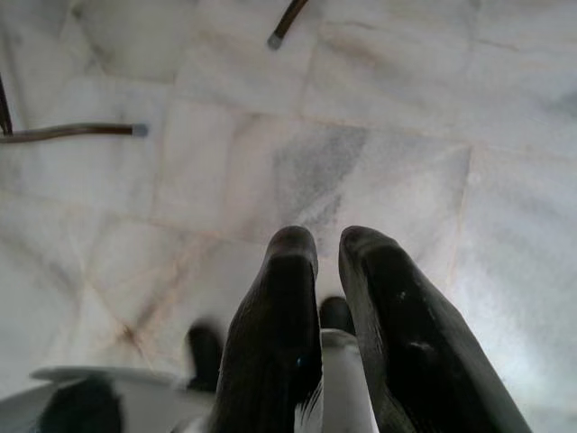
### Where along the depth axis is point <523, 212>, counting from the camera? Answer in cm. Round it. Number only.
60

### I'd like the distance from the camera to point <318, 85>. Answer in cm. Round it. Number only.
70

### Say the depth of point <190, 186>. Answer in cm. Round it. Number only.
73

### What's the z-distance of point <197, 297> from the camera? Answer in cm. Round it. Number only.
68

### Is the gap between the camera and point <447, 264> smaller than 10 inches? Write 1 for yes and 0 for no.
0

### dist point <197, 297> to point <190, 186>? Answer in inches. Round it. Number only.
9

